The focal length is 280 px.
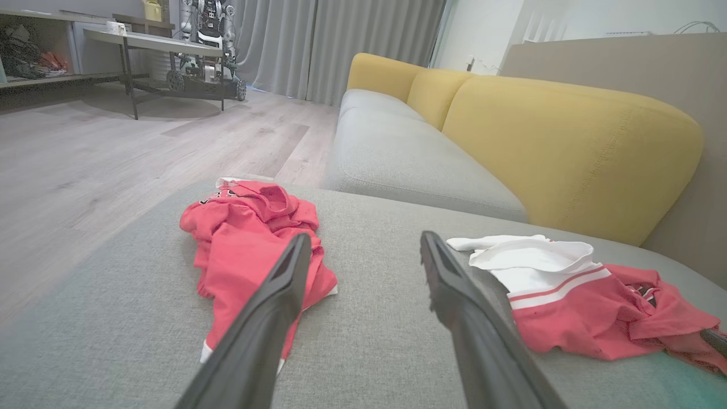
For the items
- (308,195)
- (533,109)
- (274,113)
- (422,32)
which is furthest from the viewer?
(422,32)

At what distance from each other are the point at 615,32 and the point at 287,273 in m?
1.89

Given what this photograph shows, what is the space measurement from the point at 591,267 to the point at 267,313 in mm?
365

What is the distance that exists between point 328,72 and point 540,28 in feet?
8.22

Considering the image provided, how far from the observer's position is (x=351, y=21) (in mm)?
3222

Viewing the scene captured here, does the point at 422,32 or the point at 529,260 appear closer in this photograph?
the point at 529,260

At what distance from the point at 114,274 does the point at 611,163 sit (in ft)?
3.03

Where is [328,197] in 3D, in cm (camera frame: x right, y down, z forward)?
(-6.1, -3.3, 46.9)

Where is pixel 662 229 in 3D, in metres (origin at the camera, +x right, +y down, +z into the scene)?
(0.811, 0.034, 0.718)

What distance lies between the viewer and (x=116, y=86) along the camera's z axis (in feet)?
7.24

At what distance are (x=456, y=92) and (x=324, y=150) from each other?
2.981 ft

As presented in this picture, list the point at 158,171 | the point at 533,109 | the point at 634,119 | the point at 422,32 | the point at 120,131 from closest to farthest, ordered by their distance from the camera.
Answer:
the point at 634,119 → the point at 533,109 → the point at 158,171 → the point at 120,131 → the point at 422,32

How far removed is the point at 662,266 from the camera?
20.30 inches

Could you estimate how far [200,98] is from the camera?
7.636 ft

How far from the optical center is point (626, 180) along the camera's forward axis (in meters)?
0.65

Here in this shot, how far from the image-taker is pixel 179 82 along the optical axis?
7.740 ft

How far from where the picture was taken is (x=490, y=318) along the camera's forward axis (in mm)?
67

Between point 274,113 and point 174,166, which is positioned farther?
point 274,113

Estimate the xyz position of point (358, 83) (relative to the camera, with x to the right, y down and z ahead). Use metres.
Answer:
(-0.062, -1.317, 2.734)

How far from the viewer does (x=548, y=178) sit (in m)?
0.76

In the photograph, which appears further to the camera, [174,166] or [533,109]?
[174,166]

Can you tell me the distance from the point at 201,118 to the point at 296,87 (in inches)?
74.38

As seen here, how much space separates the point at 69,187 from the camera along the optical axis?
3.108 ft
